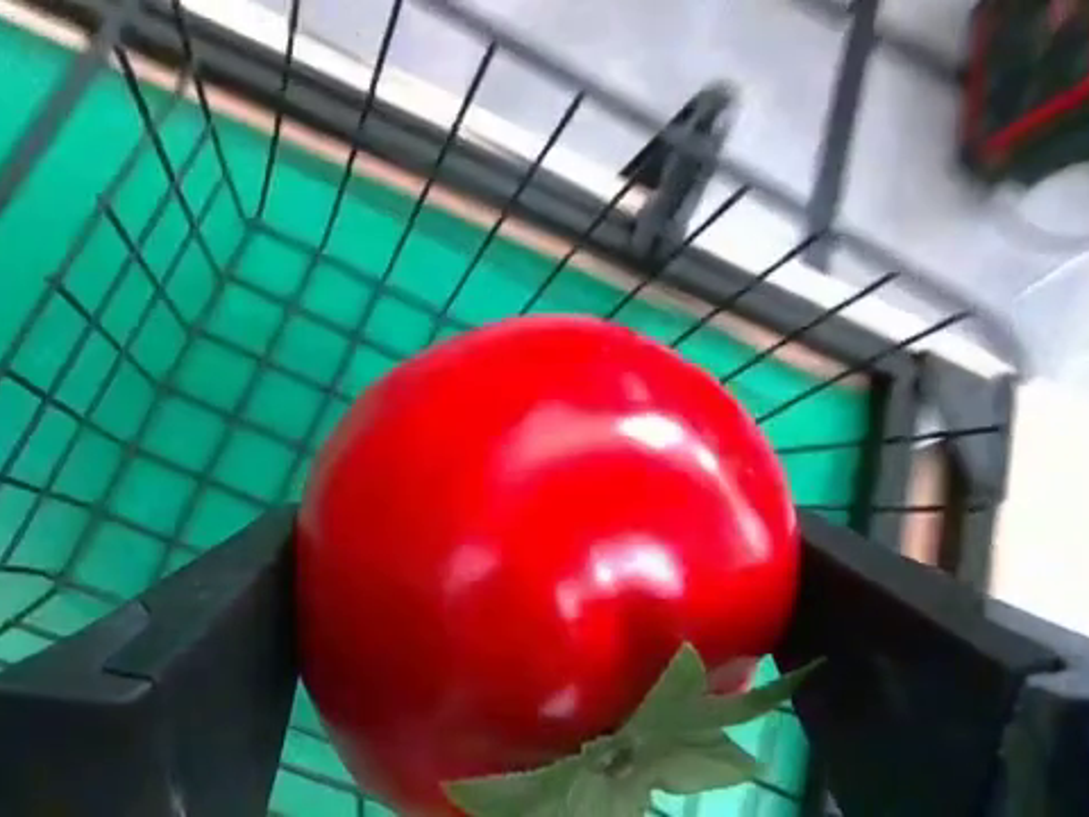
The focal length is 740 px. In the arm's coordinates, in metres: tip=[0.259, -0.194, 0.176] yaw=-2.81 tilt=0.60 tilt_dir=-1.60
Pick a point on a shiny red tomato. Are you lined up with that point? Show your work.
Shiny red tomato: at (547, 557)
Where the gripper would land if lowered vertically: (549, 535)
Gap right in the image ≈ -0.011 m
Gap up in the image ≈ -0.002 m
Image right, in the arm's axes = (cos(yaw), sin(yaw)) = (cos(-2.81), sin(-2.81)) = (-0.946, -0.326)
Image up, in the arm's axes = (-sin(yaw), cos(yaw)) = (0.326, -0.946)
Move = gap right * image right + gap up * image up = -0.011 * (-0.946, -0.326) + (-0.002) * (0.326, -0.946) = (0.010, 0.005) m
New position = tip + move = (0.259, -0.194) + (0.010, 0.005) = (0.269, -0.189) m
Distance to move = sqrt(0.010^2 + 0.005^2) = 0.011 m
Lined up (within 0.02 m)? 0.011 < 0.02, so yes
